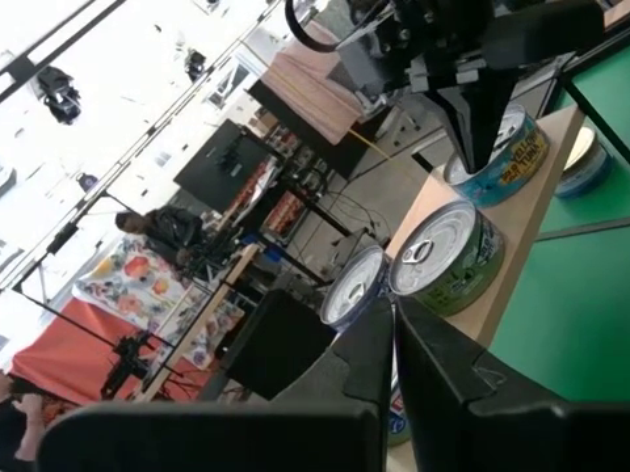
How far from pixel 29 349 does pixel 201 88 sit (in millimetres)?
2780

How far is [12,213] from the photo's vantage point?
3683mm

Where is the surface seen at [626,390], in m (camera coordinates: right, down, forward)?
(0.235, 0.117, 0.296)

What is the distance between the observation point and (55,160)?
3.805m

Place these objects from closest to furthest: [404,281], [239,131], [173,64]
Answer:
[404,281]
[239,131]
[173,64]

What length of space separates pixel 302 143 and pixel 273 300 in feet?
8.380

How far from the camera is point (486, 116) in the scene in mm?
294

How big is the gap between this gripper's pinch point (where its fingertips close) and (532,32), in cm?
18.5

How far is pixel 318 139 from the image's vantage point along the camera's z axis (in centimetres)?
484.3

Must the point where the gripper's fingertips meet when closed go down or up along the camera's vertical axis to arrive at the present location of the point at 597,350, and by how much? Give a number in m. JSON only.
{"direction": "down", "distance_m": 0.077}

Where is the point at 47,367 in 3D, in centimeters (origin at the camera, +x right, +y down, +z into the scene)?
(-223.9, 111.5, 376.4)

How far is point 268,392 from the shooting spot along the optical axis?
2527mm

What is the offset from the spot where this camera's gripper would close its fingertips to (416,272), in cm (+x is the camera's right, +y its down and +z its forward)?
(5.4, 0.6, 19.7)

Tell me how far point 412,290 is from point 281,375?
7.982 ft

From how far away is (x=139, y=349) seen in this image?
312.9 cm

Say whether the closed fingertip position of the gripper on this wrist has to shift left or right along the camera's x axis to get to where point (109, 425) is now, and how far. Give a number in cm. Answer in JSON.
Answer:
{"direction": "left", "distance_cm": 3.7}

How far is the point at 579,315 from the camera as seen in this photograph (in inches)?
14.72

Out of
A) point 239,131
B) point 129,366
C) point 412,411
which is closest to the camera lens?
point 412,411

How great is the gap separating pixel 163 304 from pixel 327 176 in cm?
220.7

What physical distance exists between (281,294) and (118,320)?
1986 mm

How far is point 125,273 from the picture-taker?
392.0 cm

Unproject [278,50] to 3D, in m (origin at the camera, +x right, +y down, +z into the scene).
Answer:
(-0.383, -2.037, 4.721)

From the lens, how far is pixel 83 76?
3.879 metres

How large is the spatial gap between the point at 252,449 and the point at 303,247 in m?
4.051

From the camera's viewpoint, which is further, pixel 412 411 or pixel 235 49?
pixel 235 49

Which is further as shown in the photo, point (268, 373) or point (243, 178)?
point (243, 178)

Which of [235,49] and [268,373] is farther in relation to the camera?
[235,49]
